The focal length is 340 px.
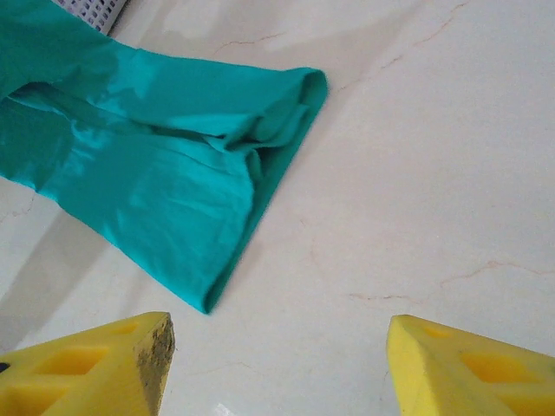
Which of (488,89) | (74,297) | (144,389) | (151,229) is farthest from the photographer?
(74,297)

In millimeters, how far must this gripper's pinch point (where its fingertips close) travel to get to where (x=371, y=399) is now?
134

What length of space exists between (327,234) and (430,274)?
2.75 inches

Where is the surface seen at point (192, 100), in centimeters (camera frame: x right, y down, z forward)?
(-7.9, -10.1, 32.1)

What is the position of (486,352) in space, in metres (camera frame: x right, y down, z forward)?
(0.044, 0.030, 0.070)

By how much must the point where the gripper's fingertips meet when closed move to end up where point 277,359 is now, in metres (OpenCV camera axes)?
(-0.001, 0.066, 0.129)

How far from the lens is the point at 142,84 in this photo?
0.370m

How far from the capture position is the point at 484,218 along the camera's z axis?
0.196 metres

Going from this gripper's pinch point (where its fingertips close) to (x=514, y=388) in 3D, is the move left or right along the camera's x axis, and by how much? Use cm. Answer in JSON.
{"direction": "right", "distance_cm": 4.0}

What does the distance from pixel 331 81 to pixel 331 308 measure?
0.590 ft

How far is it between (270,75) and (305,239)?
14.7cm

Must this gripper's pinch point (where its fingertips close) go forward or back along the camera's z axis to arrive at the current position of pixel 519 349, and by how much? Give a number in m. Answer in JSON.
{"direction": "back", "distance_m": 0.023}

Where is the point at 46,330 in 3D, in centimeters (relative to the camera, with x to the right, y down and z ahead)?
(-22.8, 12.2, 33.5)

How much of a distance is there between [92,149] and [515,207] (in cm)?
39.8

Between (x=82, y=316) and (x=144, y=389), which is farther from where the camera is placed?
(x=82, y=316)

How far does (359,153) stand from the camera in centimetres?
24.6

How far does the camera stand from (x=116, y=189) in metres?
0.336

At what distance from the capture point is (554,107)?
20.0 centimetres

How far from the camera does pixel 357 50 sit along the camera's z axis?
28.0cm

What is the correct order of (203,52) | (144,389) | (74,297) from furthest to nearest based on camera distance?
1. (203,52)
2. (74,297)
3. (144,389)

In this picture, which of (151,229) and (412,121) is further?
(151,229)

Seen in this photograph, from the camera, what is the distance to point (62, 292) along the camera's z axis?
1.130 ft

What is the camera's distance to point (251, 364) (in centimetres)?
23.0

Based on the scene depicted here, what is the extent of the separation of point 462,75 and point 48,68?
42.5 centimetres

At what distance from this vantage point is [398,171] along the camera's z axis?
0.229 metres

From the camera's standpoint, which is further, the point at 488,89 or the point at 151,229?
the point at 151,229

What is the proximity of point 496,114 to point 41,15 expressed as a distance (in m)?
0.466
